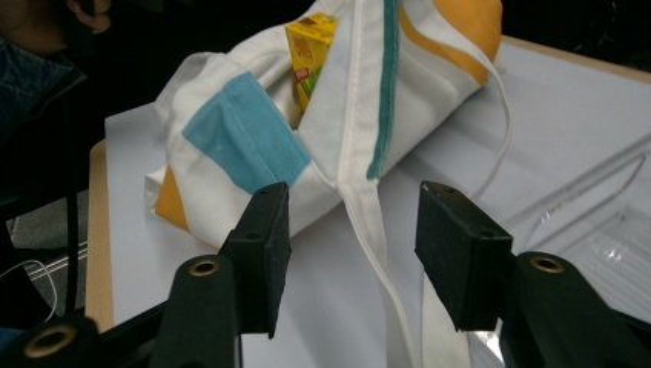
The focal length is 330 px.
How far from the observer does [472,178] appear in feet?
0.879

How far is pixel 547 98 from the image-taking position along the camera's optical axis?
33.3 centimetres

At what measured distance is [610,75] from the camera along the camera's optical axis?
0.347 meters

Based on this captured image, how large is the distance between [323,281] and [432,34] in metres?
0.197

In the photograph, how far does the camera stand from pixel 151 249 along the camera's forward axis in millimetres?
265

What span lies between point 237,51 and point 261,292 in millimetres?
298

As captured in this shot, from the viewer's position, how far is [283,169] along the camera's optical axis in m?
0.196

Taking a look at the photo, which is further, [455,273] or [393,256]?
[393,256]

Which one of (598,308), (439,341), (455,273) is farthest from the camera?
(439,341)

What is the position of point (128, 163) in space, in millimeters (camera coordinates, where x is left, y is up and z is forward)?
(212, 22, 357)

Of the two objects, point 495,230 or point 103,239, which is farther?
point 103,239

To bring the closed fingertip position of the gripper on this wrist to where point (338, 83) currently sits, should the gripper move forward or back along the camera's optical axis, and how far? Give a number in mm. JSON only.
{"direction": "forward", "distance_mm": 89}

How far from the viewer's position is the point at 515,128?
0.307 m

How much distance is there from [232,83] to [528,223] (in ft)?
0.728

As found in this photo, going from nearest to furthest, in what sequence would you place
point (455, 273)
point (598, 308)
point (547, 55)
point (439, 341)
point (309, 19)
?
point (598, 308), point (455, 273), point (439, 341), point (309, 19), point (547, 55)

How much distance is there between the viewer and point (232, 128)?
0.208 meters

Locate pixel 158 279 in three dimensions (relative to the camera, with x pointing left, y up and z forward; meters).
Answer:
(0.121, -0.070, 0.242)

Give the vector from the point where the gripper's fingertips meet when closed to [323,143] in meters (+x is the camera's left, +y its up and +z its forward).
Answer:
(0.010, 0.030, 0.084)

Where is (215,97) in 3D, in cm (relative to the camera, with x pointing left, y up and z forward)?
(7.1, 5.7, 21.8)

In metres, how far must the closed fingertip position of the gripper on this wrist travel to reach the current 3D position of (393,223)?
0.142

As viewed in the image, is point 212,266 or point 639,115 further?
point 639,115

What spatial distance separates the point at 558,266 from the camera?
0.066m

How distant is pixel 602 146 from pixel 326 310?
26.1 centimetres

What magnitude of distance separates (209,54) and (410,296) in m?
0.272

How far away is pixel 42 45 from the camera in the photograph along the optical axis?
0.315m

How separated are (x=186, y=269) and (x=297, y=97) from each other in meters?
0.273

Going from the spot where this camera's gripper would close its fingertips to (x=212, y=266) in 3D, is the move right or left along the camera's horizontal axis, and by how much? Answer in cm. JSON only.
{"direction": "left", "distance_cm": 3.2}
